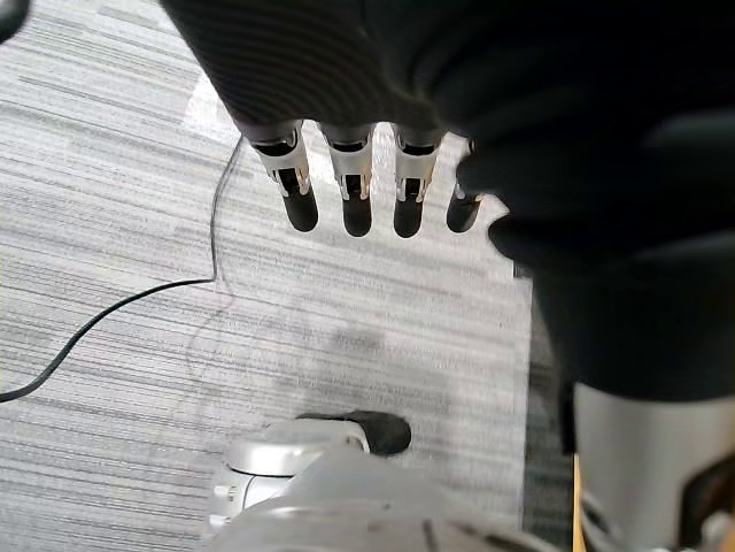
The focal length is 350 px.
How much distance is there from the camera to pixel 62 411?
0.47 metres

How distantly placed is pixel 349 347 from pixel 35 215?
0.52 meters

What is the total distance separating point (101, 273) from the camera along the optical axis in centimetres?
52.2

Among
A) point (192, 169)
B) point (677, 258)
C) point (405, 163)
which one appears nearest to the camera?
point (677, 258)

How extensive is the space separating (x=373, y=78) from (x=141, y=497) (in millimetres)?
606

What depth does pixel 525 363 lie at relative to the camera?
0.63 metres

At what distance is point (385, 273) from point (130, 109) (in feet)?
1.69

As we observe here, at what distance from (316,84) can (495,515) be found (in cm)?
65.0

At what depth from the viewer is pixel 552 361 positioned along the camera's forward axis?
25.40 inches

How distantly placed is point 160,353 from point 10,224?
293mm

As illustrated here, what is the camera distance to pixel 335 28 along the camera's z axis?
0.06m

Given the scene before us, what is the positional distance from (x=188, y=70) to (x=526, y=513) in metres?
0.96

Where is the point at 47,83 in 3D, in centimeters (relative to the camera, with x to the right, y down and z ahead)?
(-55.4, -34.1, 57.2)

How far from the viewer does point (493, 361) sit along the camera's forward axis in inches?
24.18

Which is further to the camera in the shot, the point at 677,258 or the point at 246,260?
the point at 246,260

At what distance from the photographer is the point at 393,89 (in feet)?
0.23

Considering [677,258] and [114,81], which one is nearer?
[677,258]

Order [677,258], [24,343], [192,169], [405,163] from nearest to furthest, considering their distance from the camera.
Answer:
1. [677,258]
2. [405,163]
3. [24,343]
4. [192,169]

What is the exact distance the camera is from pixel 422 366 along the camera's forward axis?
0.58 meters

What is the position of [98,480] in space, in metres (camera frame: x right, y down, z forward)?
(-0.377, 0.258, 0.465)

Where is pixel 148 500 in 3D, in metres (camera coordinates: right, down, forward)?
(-0.312, 0.288, 0.471)

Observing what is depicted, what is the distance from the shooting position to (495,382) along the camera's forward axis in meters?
0.61
